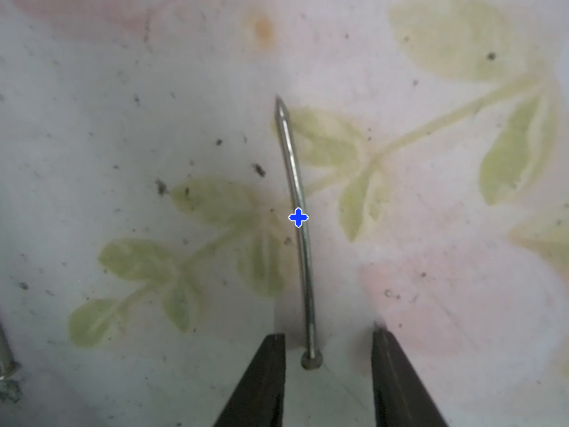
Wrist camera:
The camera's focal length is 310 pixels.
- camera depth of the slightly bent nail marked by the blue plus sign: 3 inches
